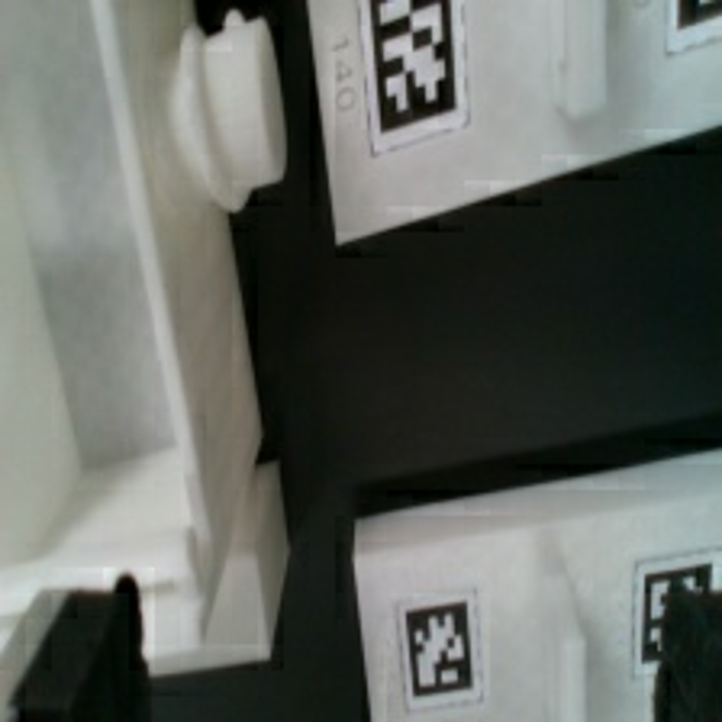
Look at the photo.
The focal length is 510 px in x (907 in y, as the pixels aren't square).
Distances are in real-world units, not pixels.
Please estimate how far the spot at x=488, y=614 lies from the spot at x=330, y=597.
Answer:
I get 55 mm.
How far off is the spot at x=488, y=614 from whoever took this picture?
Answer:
The depth is 166 mm.
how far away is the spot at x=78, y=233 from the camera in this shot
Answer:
The camera is 155 mm from the spot at x=78, y=233.
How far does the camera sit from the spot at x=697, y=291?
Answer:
152 mm, roughly.
